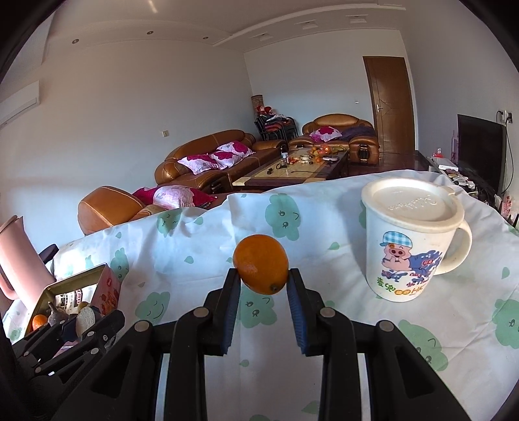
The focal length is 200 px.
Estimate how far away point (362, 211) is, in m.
0.235
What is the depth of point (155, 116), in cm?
225.0
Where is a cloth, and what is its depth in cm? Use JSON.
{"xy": [170, 257], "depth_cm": 26.1}
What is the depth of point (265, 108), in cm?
373.4
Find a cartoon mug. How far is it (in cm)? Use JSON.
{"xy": [404, 269], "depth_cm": 12.7}
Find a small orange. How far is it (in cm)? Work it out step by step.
Position in the image: (260, 259)
Endpoints: (247, 236), (277, 292)
Span in the image = sqrt((277 - 247)**2 + (292 - 236)**2) = 64 px
Physical span ~ 3.8 cm
Depth = focal length * physical span / span in the image = 200 * 3.8 / 64 = 11.9 cm
